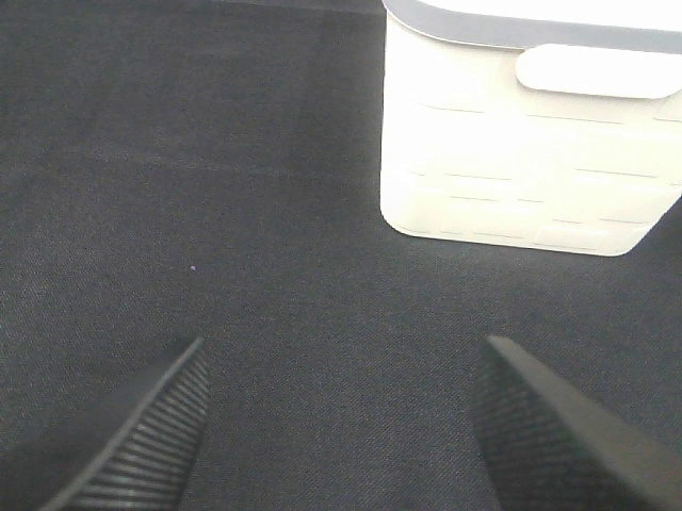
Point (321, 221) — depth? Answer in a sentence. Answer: Point (321, 221) appears at a camera distance of 0.46 meters.
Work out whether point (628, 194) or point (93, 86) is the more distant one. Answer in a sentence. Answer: Between point (93, 86) and point (628, 194), the one that lies farther from the camera is point (93, 86).
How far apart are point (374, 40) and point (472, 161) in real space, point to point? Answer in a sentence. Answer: The Euclidean distance from point (374, 40) to point (472, 161) measures 0.33 meters.
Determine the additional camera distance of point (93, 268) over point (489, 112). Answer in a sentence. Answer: From the camera, point (93, 268) is more distant than point (489, 112) by 0.10 meters.
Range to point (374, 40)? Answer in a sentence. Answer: In camera coordinates, point (374, 40) has a depth of 0.63 meters.
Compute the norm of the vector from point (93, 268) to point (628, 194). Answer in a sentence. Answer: The 3D distance between point (93, 268) and point (628, 194) comes to 0.40 meters.
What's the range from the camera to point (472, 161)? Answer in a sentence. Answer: The image puts point (472, 161) at a depth of 0.36 meters.
